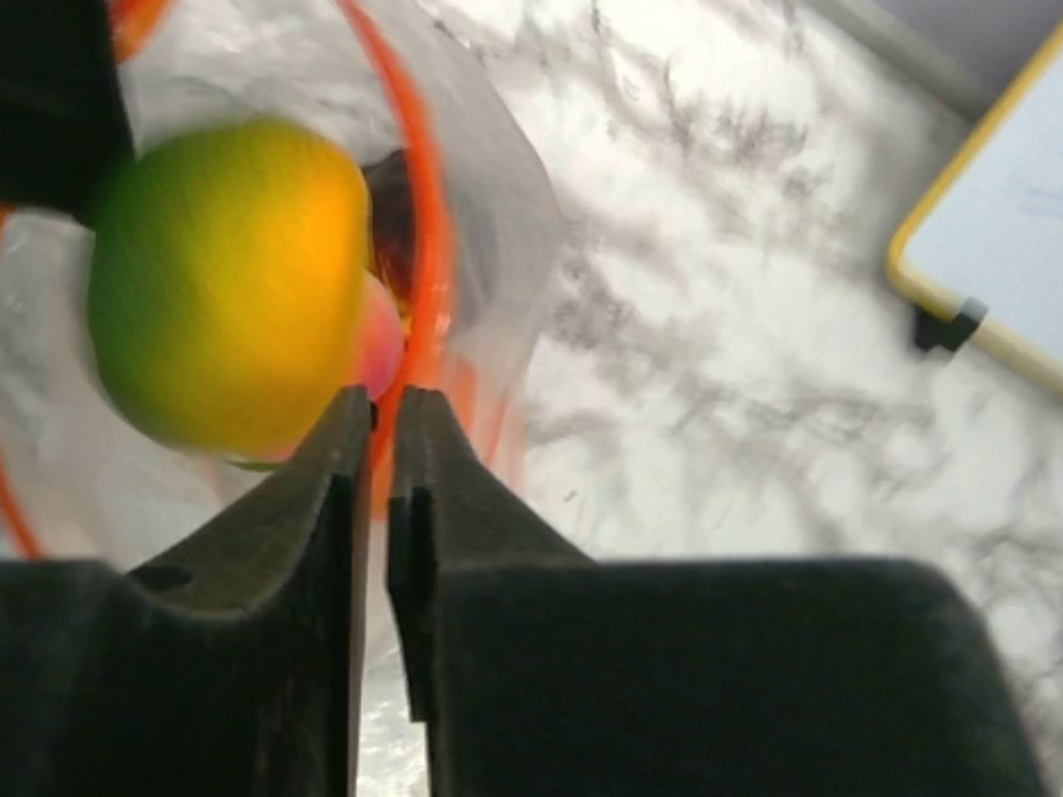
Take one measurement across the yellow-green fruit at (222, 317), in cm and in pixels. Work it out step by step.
True size ≈ 6.8 cm
Edge pixels: (214, 448), (236, 124)
Size in the image = √((236 − 214)² + (448 − 124)²) = 325 px
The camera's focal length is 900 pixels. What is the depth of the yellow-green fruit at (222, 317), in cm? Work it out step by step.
Distance = focal length × true size / size in the image = 900 × 6.8 / 325 = 18.8 cm
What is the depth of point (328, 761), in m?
0.07
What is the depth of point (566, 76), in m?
0.47
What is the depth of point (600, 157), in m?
0.47
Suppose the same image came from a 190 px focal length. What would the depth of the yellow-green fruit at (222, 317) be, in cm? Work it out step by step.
Distance = focal length × true size / size in the image = 190 × 6.8 / 325 = 4.0 cm
